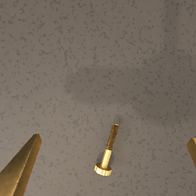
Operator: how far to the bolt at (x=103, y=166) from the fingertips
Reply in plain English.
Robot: 0.069 m away.
